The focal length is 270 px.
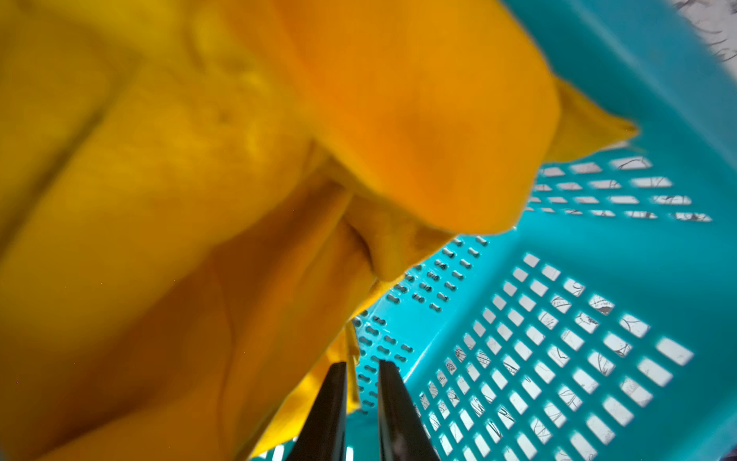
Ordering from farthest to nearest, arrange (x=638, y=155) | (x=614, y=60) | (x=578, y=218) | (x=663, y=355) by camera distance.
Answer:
1. (x=578, y=218)
2. (x=663, y=355)
3. (x=638, y=155)
4. (x=614, y=60)

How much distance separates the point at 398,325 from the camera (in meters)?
0.191

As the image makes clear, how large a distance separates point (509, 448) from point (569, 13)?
17.3 centimetres

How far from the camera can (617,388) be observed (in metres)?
0.118

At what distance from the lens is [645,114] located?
65mm

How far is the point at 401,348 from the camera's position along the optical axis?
0.649 feet

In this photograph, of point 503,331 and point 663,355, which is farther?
point 503,331

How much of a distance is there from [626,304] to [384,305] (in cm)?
12.4

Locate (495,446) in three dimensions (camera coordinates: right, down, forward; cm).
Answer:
(6.8, 10.9, 14.6)

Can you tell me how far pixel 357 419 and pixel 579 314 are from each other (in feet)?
0.553

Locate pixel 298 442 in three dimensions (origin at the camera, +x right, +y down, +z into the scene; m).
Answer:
(-0.016, 0.046, 0.063)

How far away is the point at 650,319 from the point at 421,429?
0.120 metres

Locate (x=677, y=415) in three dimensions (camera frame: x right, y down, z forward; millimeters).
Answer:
(115, 64, 102)

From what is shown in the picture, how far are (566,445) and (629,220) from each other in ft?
0.320

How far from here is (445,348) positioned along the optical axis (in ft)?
0.637

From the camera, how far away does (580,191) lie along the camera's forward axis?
0.113 meters

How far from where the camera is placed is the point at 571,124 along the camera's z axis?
76mm

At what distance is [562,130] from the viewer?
3.11 inches

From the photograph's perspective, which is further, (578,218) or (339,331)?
(578,218)

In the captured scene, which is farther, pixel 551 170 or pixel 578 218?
pixel 578 218

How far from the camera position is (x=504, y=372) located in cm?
15.8

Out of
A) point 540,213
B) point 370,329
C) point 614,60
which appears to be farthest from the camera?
point 370,329

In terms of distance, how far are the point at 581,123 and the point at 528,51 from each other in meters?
0.027
